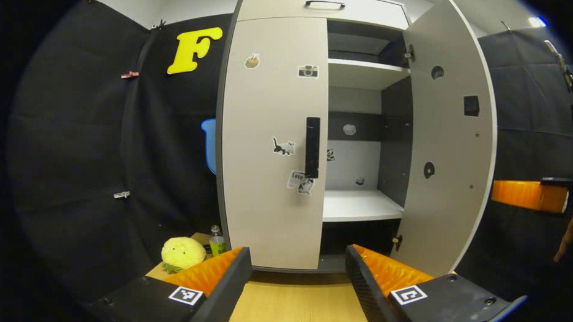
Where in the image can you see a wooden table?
(299, 321)

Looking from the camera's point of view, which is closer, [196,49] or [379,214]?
[379,214]

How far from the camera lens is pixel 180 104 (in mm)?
829

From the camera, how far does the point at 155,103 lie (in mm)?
813

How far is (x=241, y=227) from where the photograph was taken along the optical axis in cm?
49.9

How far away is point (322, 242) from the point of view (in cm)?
66.2

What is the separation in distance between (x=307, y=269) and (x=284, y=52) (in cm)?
69.0

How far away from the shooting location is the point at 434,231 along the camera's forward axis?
0.305 meters

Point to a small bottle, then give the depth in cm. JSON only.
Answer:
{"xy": [217, 241], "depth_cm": 63.4}

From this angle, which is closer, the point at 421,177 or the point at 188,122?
the point at 421,177

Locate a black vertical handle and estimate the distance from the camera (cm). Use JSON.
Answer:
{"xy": [312, 147], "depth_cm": 41.4}

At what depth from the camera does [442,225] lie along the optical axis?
28.5 cm

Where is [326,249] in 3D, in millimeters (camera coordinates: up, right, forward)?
(-352, 135, 619)

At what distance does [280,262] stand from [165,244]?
47.5 cm

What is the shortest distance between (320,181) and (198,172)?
0.660 m

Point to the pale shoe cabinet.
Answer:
[323,5]

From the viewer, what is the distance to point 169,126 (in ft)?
2.758

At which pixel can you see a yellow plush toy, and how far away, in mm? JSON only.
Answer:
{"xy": [183, 253], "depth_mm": 586}

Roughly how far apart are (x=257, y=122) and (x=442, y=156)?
0.419 metres

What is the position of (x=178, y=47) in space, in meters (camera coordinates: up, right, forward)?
(0.691, -0.594, 0.779)

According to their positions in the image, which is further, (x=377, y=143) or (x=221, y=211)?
(x=377, y=143)

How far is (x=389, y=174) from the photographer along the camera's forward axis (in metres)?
0.627
